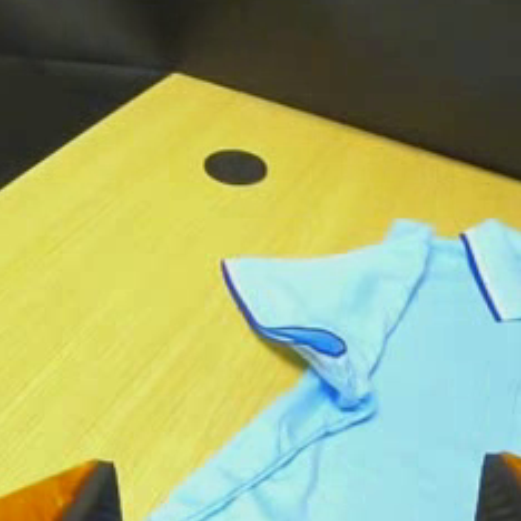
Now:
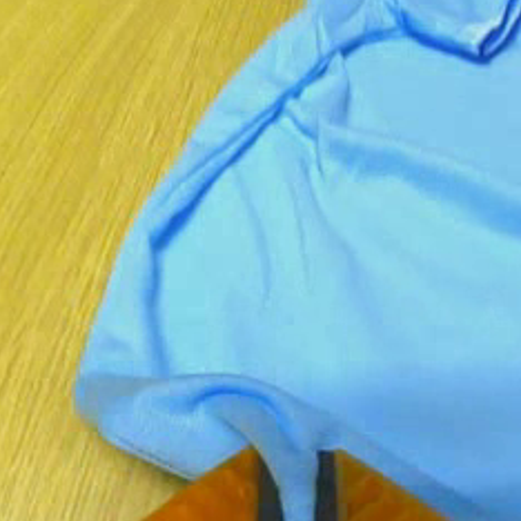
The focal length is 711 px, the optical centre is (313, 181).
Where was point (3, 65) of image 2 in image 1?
[56, 388]
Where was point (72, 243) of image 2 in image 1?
out of view
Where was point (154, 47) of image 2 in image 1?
[185, 402]
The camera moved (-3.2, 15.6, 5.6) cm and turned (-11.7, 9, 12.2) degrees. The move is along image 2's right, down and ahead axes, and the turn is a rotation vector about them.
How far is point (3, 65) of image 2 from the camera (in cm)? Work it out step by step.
Match in image 1: (56, 388)
Lens distortion: too large to triangulate
Depth ~ 31.5 cm
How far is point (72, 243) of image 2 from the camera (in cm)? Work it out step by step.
Match in image 1: out of view, so can't triangulate
Depth ~ 24.2 cm
